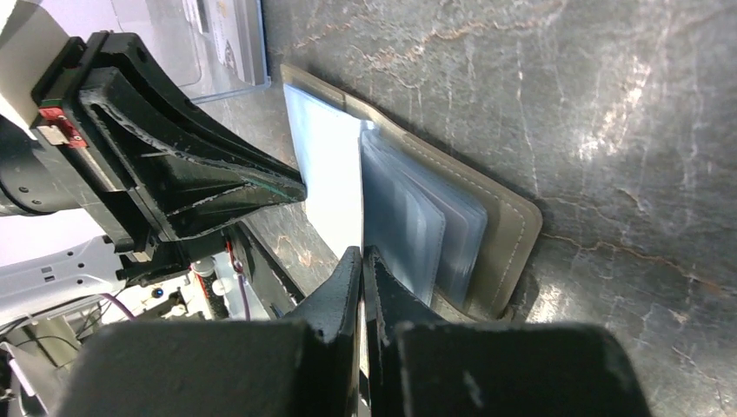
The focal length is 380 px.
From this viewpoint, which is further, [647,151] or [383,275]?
[383,275]

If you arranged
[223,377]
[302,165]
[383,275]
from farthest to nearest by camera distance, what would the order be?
[302,165] → [383,275] → [223,377]

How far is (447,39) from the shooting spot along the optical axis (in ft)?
0.381

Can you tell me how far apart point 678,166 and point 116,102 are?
0.188 metres

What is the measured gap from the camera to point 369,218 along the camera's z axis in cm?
16.6

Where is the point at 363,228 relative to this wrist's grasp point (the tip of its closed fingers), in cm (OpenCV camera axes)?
(0.0, -0.9, 1.6)

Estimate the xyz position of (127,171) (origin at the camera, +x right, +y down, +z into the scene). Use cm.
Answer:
(-11.4, -1.8, 17.7)

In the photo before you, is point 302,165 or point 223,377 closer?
point 223,377

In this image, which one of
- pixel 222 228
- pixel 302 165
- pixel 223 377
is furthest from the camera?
pixel 222 228

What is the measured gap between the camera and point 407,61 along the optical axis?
0.134 m

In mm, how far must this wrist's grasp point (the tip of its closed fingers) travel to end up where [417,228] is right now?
26

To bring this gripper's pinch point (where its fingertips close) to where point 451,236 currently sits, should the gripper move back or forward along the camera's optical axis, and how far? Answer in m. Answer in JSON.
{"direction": "back", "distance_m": 0.019}

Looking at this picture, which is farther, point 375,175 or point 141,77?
point 141,77

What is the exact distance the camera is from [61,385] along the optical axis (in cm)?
73.3

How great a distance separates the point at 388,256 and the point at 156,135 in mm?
119

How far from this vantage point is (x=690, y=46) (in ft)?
0.228

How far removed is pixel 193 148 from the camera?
0.188 metres

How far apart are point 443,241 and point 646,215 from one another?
0.201ft

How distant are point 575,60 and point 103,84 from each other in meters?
0.169

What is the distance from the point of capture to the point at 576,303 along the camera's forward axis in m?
0.108

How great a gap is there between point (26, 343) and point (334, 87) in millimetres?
924

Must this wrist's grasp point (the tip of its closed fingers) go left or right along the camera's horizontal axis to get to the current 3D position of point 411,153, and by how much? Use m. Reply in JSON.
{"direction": "right", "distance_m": 0.019}

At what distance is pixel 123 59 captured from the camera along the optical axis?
0.169 m

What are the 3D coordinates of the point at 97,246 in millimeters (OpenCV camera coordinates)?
(-318, 43, 440)

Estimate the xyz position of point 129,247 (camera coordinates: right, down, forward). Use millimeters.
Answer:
(-126, 20, 198)

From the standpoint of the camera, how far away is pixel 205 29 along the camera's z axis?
0.327m

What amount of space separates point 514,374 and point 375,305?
0.057m
